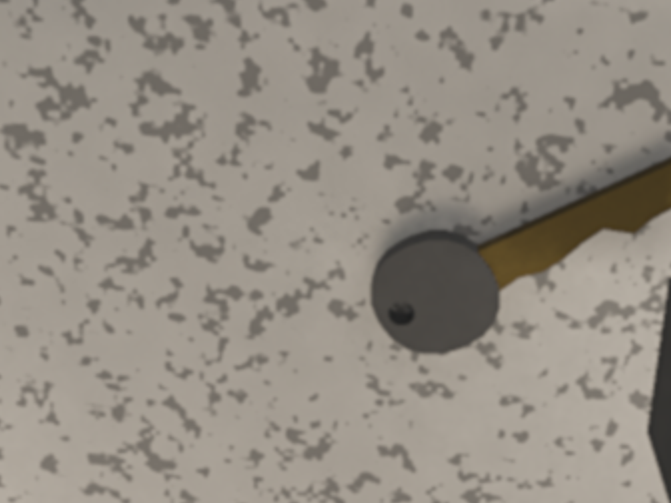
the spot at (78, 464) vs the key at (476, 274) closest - The key at (476, 274)
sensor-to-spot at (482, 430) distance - 171 mm
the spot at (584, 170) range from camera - 150 mm
